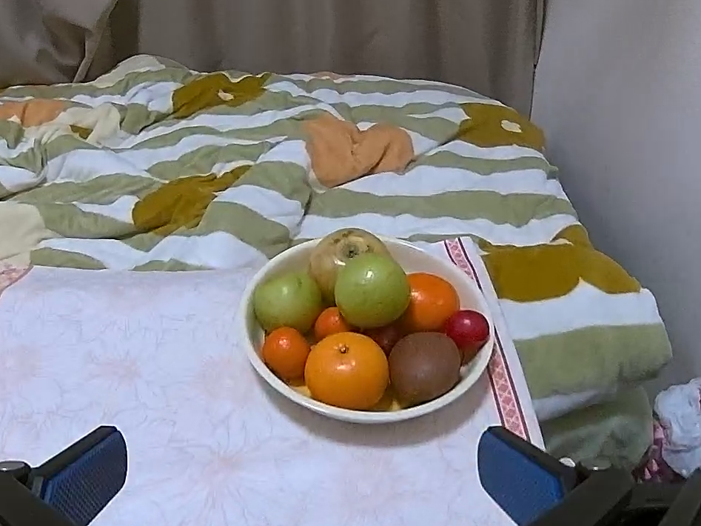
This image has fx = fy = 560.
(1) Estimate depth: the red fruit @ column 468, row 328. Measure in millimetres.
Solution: around 400 mm
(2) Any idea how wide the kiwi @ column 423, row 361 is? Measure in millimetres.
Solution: around 52 mm
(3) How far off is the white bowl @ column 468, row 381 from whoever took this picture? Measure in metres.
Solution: around 0.373 m
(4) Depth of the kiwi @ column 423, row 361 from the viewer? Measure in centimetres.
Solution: around 37.6 cm
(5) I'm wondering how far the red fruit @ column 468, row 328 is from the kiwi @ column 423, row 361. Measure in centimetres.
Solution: around 5.2 cm
